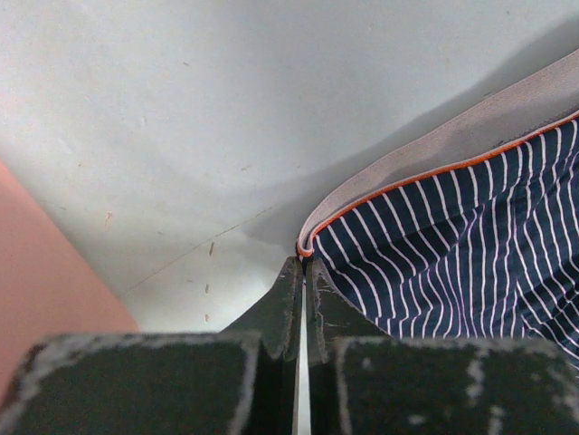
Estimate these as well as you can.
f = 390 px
quick q: the spot at pixel (71, 360) under 5 cm from the cam? yes
The spot at pixel (164, 25) and the spot at pixel (148, 318): which one is nearer to the camera? the spot at pixel (164, 25)
Work out how far the spot at pixel (393, 193) is from the camera's viewpoint. 15.9 cm
From the camera's point of view, which is nearer: the spot at pixel (536, 250) or the spot at pixel (575, 153)? the spot at pixel (575, 153)
